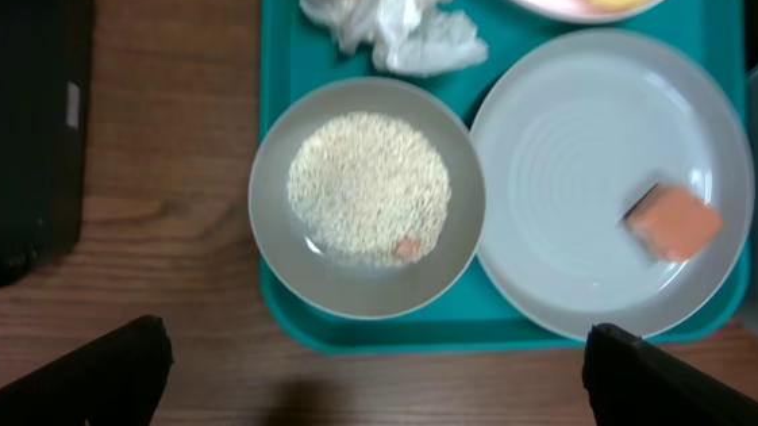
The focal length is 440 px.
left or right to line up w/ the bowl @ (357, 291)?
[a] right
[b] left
[b] left
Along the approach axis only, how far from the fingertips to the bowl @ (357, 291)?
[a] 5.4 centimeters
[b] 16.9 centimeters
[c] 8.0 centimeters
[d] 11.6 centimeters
[d] 11.6 centimeters
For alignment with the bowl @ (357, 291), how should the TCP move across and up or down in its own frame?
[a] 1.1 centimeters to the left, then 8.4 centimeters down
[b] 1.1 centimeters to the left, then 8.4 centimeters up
[a] 1.1 centimeters to the left, then 8.4 centimeters down
